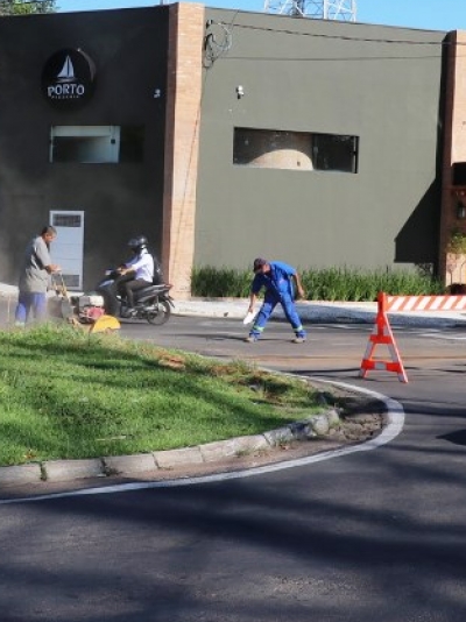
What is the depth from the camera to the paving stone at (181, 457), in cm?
949.2
